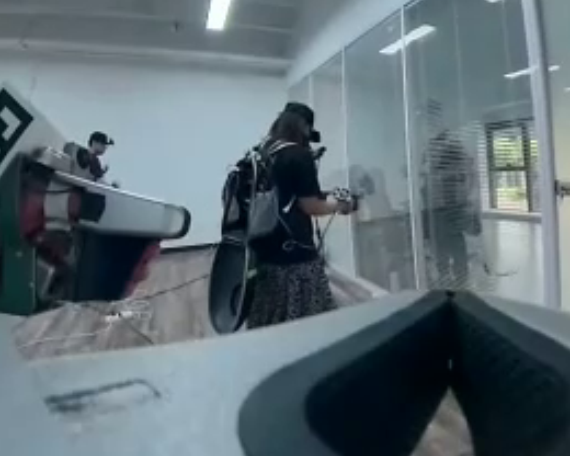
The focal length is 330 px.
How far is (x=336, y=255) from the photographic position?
12.512 feet

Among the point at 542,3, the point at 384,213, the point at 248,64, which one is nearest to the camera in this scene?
the point at 542,3

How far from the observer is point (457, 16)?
144.6 cm

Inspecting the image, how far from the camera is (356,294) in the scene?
10.191 ft

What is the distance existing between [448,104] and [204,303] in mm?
2697

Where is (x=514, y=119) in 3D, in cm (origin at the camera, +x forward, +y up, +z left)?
(124.1, 47.6, -104.4)

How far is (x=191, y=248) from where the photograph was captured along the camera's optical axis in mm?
5069

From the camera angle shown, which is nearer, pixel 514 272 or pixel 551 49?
pixel 551 49

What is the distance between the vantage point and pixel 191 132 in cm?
497.5

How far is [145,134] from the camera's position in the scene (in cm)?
484.9

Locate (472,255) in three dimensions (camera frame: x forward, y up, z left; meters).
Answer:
(1.750, -0.212, -1.033)

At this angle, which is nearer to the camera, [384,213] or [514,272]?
[514,272]

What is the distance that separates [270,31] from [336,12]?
6.370 feet

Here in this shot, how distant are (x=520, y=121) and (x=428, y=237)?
1085mm

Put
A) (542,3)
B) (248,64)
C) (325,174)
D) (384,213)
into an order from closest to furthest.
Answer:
(542,3)
(384,213)
(325,174)
(248,64)

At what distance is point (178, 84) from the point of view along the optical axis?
4.840 m

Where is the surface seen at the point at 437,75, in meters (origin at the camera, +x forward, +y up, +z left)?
(1.717, 0.908, -0.866)

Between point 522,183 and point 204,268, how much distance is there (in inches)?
143.39

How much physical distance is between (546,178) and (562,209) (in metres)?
0.161

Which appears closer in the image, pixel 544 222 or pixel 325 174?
pixel 544 222

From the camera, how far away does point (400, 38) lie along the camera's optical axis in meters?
2.032

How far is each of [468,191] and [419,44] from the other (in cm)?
104.9

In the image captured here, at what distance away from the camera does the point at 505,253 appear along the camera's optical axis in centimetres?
149.5
